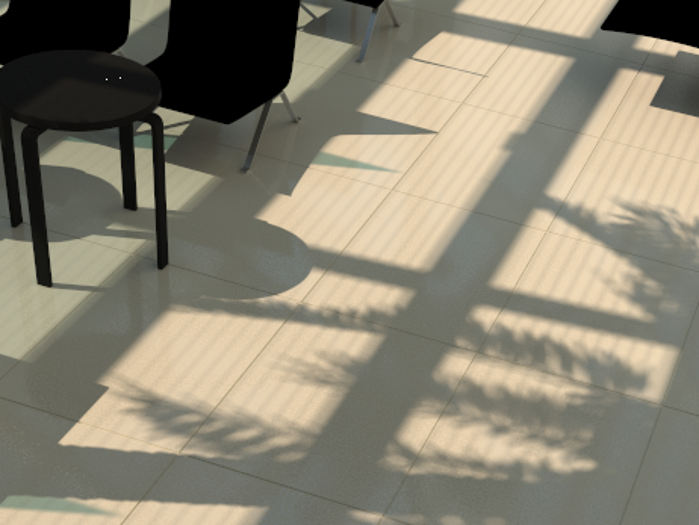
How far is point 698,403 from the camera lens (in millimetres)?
5439

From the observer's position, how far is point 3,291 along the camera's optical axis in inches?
229

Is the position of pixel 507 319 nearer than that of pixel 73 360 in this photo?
No

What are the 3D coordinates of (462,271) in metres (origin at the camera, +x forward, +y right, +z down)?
(6.19, 0.53, 0.05)

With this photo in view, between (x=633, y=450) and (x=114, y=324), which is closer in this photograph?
(x=633, y=450)

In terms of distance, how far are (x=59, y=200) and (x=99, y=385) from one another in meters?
1.44

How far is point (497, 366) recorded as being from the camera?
557cm

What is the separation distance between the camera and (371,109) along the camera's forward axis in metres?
7.54

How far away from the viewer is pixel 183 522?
4.67 m

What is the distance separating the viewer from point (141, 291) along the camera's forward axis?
232 inches

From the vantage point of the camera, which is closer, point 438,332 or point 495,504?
point 495,504

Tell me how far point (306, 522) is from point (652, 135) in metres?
3.78

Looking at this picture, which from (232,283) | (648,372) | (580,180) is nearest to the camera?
(648,372)

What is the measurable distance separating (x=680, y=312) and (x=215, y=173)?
95.0 inches

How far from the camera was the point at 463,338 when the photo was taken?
5.74 meters

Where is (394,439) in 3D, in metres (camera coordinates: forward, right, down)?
(5.13, 0.17, 0.69)

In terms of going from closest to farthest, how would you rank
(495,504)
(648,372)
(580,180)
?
(495,504), (648,372), (580,180)

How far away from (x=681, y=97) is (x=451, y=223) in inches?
87.4

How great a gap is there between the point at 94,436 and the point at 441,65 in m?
3.86

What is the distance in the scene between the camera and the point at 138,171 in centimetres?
676

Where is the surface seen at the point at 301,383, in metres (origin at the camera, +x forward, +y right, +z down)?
(5.40, -0.19, 0.49)

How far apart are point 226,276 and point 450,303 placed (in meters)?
1.01

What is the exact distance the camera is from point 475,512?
4.80 metres
